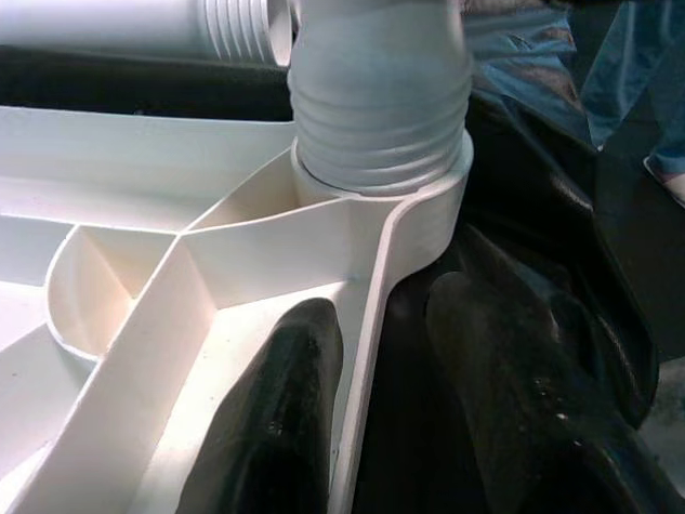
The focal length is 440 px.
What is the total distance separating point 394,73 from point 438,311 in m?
0.062

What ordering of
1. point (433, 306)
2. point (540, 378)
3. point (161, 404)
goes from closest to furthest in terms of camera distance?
point (540, 378) < point (433, 306) < point (161, 404)

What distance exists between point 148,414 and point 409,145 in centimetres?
11.0

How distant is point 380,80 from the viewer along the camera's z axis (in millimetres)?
113

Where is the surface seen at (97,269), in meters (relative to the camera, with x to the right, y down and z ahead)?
(-0.087, 0.005, 0.156)

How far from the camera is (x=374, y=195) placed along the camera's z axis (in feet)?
0.469

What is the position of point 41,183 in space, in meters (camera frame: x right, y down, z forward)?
(-0.144, -0.035, 0.210)

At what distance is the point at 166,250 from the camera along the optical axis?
0.155m

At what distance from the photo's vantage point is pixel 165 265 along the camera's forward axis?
0.457 ft

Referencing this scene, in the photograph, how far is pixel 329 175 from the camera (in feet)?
0.467

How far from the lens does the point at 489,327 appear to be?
7.4 centimetres

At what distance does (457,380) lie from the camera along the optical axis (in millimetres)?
83

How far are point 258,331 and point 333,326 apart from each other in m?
0.071

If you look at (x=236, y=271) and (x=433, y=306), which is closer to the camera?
(x=433, y=306)

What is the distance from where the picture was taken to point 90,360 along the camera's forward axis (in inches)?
5.10

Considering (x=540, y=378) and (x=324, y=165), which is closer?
(x=540, y=378)

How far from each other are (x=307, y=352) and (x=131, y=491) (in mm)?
86

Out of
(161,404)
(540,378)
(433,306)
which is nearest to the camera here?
(540,378)

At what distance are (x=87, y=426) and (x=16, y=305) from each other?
0.092m

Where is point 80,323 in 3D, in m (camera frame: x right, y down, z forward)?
(-0.085, 0.021, 0.142)

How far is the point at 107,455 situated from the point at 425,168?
0.391 feet

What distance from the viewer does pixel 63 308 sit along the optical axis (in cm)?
13.9

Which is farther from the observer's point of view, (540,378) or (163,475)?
(163,475)
